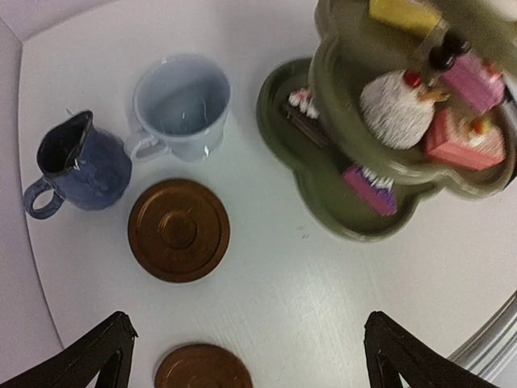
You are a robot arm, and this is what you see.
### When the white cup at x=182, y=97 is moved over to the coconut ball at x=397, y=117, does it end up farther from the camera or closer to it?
closer

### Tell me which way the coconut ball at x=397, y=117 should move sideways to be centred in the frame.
left

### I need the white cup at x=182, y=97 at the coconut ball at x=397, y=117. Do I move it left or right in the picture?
right

